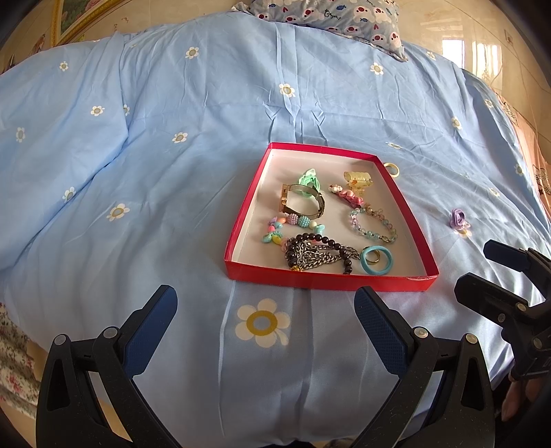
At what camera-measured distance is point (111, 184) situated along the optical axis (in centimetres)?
39.7

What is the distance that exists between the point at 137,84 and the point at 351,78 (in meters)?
0.706

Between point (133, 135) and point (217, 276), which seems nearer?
point (217, 276)

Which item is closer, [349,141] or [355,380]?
[355,380]

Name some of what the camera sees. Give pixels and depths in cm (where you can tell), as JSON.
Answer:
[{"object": "pale glass-bead bracelet", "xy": [374, 224]}, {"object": "white floor", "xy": [256, 253], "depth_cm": 22.0}, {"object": "purple fabric hair tie", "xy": [458, 219]}, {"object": "cream ring", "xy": [392, 169]}, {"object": "light blue daisy-print bedsheet", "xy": [172, 207], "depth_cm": 30.0}, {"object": "turquoise ring-shaped bangle", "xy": [377, 265]}]

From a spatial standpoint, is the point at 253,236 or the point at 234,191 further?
the point at 234,191

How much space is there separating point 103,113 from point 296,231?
0.731 meters

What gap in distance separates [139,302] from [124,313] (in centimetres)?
2.3

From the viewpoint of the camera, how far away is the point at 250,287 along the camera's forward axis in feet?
0.638

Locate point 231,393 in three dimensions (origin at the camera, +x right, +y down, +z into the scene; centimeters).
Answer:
(-2.5, 12.5, 12.3)

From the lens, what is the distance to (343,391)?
0.112m

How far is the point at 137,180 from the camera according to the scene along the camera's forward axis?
0.395 meters

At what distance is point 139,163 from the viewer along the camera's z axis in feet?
1.526

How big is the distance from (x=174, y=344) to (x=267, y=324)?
3.31 inches

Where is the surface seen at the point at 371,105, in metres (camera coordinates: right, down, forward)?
(0.314, -0.362, 0.501)

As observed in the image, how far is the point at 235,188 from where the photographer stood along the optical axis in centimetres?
31.5

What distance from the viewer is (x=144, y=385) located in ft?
0.395

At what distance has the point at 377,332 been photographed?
8.0cm
